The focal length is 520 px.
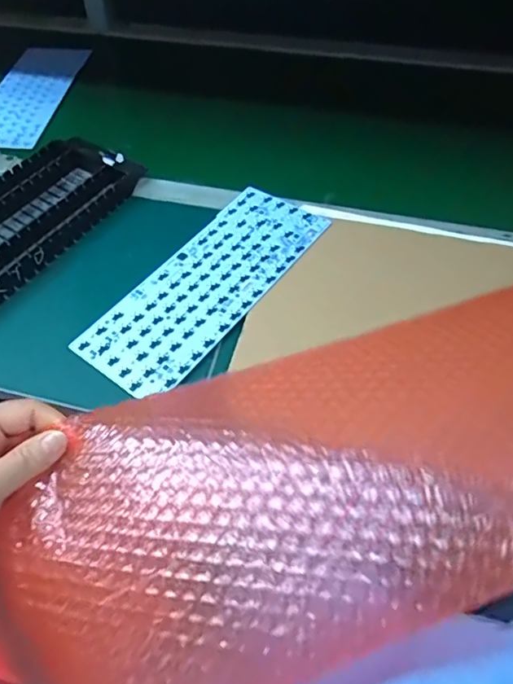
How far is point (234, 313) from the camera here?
1.778 ft

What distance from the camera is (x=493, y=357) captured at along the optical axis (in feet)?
1.33

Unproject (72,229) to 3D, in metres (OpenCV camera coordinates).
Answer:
(-0.219, -0.134, 0.598)

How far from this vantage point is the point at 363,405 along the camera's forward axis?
30.7 cm

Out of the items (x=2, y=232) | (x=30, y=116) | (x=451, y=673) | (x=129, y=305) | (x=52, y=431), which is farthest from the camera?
(x=30, y=116)

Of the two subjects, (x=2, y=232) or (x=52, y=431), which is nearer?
(x=52, y=431)

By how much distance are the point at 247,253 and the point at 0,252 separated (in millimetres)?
279

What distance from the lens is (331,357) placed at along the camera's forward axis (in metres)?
0.35

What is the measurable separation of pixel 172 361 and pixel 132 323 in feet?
0.22

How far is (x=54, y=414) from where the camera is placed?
339 millimetres

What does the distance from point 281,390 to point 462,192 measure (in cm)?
105.9

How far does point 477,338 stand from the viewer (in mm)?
399

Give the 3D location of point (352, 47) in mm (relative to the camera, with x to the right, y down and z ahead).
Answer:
(165, -506, 883)

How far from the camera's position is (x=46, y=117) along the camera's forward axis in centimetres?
76.4

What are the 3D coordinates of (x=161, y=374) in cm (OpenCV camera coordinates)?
(-9.1, 3.1, 49.7)

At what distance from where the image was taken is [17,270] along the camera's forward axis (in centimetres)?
54.9

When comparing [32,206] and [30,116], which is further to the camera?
[30,116]

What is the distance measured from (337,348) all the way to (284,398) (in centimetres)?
6.3

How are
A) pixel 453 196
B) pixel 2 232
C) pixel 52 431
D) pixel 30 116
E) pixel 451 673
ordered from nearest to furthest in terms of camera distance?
pixel 451 673 < pixel 52 431 < pixel 2 232 < pixel 30 116 < pixel 453 196

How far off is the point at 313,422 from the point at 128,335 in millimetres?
277

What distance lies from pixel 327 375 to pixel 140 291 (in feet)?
0.97

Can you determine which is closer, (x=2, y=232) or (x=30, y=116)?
(x=2, y=232)

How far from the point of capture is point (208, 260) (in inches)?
23.08
